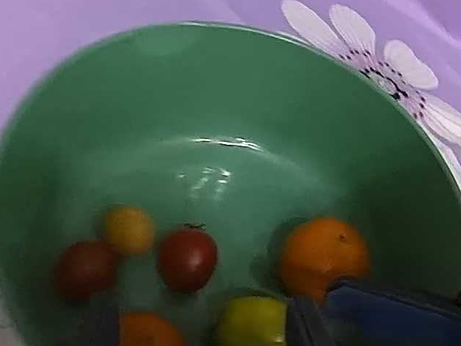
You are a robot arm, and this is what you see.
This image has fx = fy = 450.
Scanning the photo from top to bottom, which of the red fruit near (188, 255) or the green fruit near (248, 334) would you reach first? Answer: the red fruit
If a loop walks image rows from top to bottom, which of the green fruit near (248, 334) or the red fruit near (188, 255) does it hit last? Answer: the green fruit
